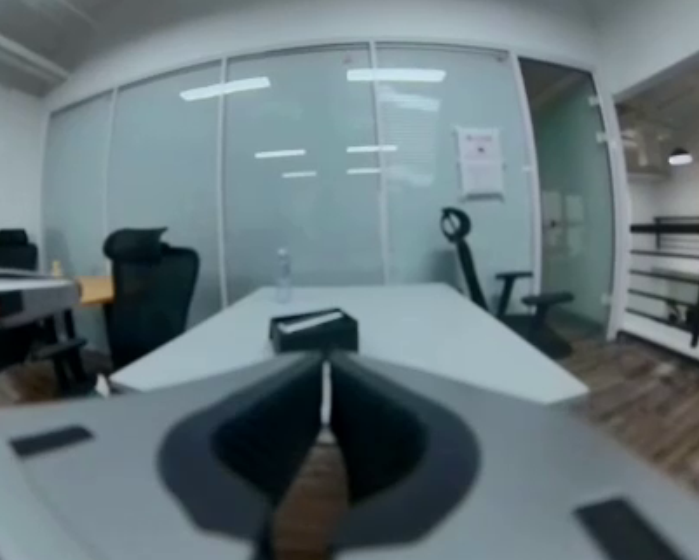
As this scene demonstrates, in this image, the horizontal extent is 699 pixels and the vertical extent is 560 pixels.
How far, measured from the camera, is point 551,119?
168.5 centimetres

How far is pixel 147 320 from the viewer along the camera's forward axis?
3.112ft

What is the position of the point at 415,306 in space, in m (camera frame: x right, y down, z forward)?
(0.263, 0.107, 1.046)

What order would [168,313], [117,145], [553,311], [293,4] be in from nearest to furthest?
[168,313] → [293,4] → [117,145] → [553,311]

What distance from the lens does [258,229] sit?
1613 mm

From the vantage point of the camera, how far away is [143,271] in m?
0.95

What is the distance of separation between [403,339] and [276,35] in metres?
2.11

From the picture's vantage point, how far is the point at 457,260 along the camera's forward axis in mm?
1663

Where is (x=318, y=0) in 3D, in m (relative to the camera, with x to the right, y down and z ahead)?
(-0.195, -2.061, 1.269)

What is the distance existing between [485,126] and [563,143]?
39.31 inches

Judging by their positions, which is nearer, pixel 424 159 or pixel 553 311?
pixel 424 159

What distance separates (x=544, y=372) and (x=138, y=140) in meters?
2.59

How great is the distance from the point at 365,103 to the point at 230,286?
153.1 centimetres

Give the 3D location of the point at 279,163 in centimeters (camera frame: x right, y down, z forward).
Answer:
(-44.8, -74.6, 152.8)

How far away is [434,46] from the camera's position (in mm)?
1358

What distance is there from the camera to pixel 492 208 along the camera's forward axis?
1.60m

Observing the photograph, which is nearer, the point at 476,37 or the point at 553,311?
the point at 476,37

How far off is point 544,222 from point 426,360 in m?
1.97

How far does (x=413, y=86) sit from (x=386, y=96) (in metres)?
0.21

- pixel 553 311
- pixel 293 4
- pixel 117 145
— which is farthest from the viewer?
pixel 553 311

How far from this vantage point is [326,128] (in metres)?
1.48

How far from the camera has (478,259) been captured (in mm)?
1665

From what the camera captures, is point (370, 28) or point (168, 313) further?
point (370, 28)
